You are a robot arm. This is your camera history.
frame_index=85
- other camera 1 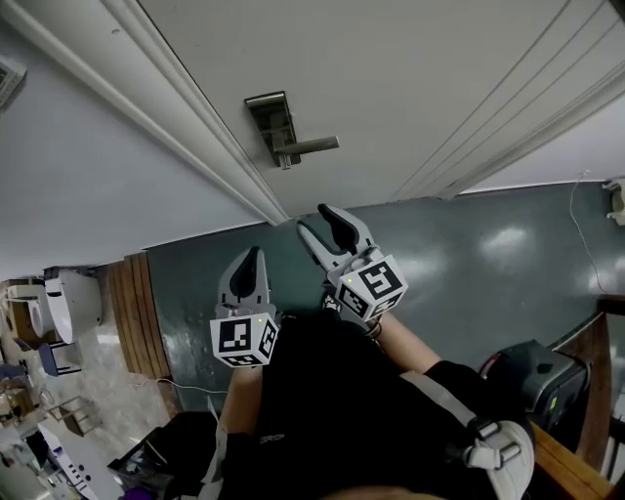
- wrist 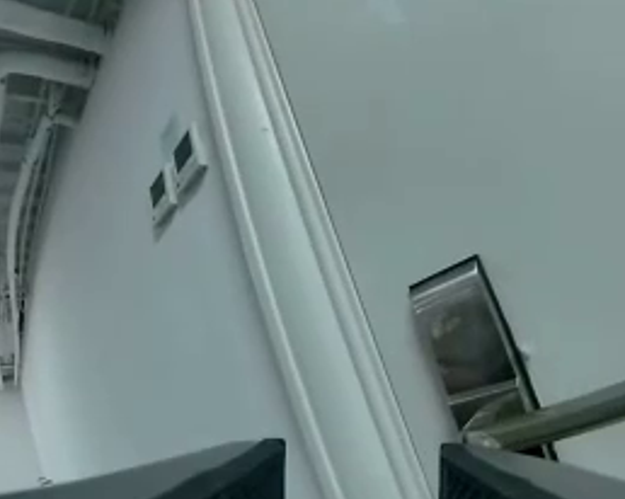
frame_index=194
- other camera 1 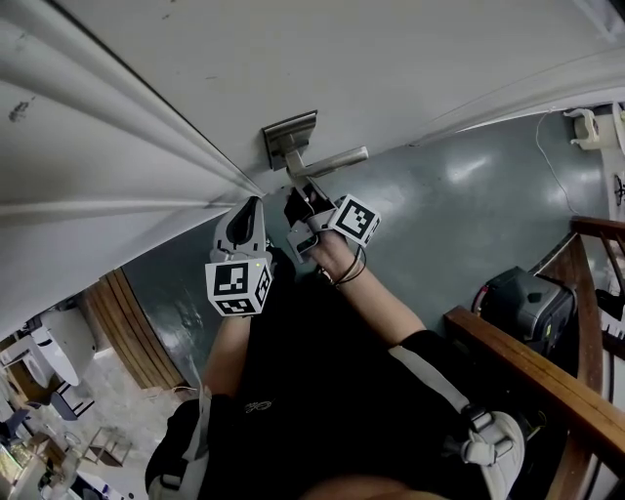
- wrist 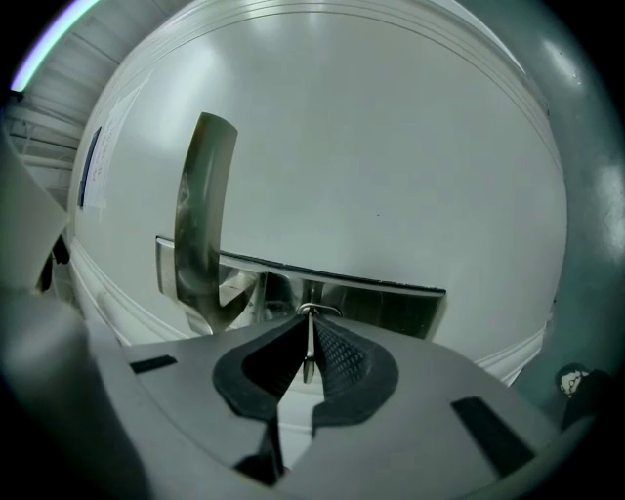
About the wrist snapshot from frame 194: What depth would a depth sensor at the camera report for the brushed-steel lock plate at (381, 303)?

About 12.7 centimetres

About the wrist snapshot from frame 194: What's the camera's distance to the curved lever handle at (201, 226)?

About 7.9 centimetres

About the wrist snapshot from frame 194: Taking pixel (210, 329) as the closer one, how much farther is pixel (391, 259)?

About 3.1 centimetres

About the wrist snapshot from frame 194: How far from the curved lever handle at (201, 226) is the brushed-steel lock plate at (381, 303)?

About 15.8 centimetres

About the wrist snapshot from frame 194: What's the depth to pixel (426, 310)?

About 12.4 centimetres

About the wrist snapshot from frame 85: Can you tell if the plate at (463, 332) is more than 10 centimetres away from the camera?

Yep

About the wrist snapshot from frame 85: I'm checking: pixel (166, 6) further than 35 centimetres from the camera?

Yep

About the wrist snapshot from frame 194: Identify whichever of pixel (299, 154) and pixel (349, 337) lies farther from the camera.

Pixel (299, 154)

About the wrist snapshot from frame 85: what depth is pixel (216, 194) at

About 53.2 centimetres

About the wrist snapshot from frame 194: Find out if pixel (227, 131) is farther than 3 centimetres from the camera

Yep

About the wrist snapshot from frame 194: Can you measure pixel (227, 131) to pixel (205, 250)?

About 8.1 centimetres

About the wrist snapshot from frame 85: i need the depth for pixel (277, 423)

About 43.3 centimetres

